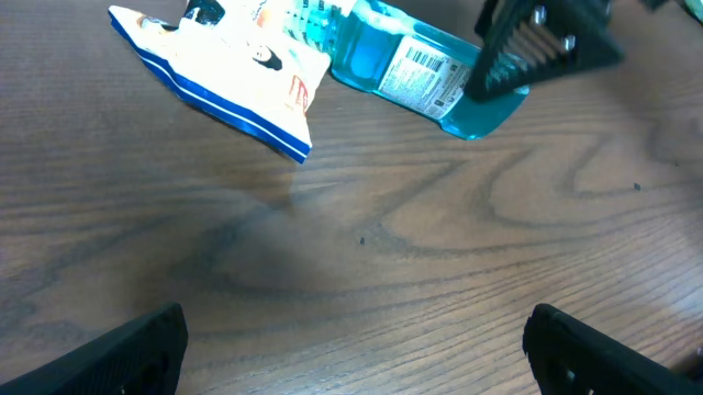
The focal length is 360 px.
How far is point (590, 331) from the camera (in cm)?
7.5
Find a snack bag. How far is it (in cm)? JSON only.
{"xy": [235, 67], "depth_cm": 19.0}
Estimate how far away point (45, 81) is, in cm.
21.6
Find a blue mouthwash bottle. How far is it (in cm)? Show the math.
Location: (401, 60)
Edge pixels: (384, 97), (420, 21)
Apparent size = √((420 - 384)² + (97 - 21)²) = 84 px
True size ≈ 6.1 cm
Distance = focal length × true size / apparent size = 360 × 6.1 / 84 = 26.1 cm
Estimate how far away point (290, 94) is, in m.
0.203
